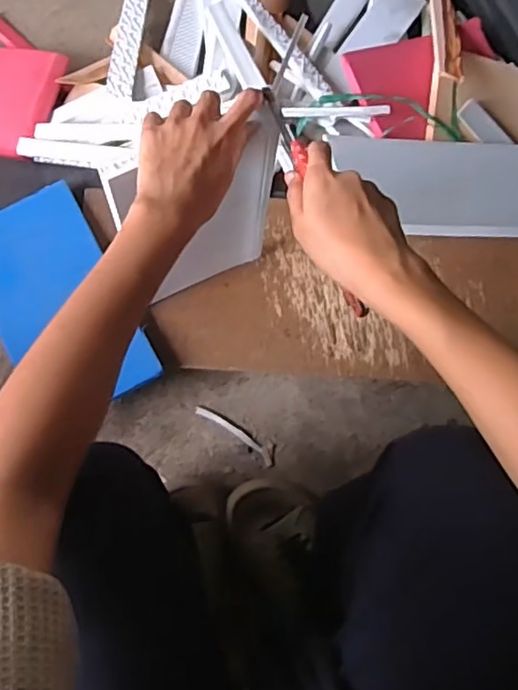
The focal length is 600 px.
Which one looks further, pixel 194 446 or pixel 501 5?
pixel 501 5

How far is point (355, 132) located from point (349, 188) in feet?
1.361

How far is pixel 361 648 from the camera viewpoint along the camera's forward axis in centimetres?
46.0

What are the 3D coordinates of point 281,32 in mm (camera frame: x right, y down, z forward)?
(32, -435, 798)

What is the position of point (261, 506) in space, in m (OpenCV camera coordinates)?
(0.001, 0.183, 0.708)

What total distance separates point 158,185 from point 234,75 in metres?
0.429

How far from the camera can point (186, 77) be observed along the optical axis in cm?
79.5

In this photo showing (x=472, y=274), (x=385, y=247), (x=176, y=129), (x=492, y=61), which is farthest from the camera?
(x=492, y=61)

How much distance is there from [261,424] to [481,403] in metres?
0.427

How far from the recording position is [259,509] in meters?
0.707

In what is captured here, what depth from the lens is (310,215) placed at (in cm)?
40.9

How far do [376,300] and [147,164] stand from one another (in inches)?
7.42

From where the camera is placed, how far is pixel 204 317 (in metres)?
0.718

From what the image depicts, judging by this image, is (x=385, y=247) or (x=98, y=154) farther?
(x=98, y=154)

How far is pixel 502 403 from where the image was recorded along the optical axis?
1.176 ft

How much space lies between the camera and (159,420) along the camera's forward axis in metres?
0.752

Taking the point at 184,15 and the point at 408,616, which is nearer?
the point at 408,616

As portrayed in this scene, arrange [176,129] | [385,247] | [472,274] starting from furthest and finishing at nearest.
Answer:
1. [472,274]
2. [176,129]
3. [385,247]

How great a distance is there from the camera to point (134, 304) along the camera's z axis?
0.370 m

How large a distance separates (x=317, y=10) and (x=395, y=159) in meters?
0.299

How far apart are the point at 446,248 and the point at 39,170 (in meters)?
0.532

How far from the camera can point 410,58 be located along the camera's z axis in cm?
81.1

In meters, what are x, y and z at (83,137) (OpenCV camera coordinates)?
(-0.236, -0.280, 0.762)
